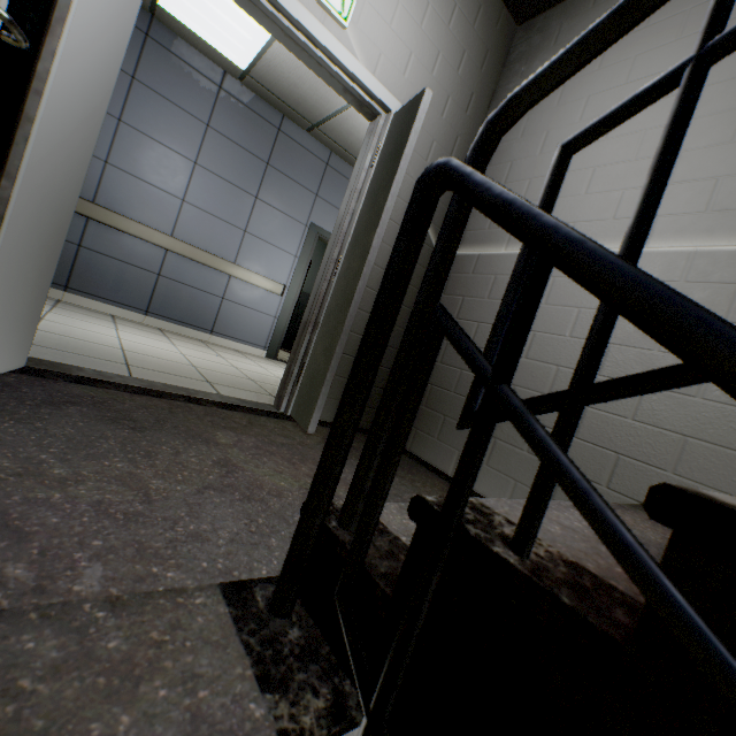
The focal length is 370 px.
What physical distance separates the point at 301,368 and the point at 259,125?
4.21 metres

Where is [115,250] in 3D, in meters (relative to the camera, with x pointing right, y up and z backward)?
(-2.97, 1.39, -4.33)

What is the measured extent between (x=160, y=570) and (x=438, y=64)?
3.20 m

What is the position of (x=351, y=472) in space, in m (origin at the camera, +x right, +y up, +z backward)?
(-0.08, -0.50, -1.75)

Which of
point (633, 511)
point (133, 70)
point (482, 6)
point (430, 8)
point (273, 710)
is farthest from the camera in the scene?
point (133, 70)

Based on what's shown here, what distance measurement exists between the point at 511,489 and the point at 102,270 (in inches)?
191

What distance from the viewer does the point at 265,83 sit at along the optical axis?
14.8 feet

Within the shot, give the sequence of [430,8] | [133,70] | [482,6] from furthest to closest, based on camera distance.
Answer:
[133,70], [482,6], [430,8]

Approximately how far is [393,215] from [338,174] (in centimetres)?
372

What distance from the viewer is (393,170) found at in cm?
212

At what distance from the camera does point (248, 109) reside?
4.80 m

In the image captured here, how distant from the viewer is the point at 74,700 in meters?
0.48

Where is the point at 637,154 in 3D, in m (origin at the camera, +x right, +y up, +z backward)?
(1.44, 1.14, -1.96)

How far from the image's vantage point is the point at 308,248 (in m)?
5.68

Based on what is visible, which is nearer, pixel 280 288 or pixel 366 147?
pixel 366 147

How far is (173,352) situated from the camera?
330 cm

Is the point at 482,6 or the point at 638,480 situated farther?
the point at 482,6

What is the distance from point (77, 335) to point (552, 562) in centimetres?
320

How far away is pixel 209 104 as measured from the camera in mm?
4543

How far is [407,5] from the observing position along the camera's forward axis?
90.6 inches

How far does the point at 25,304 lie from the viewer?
1.44 meters

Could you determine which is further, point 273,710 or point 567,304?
point 567,304

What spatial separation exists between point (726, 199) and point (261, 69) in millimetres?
4756
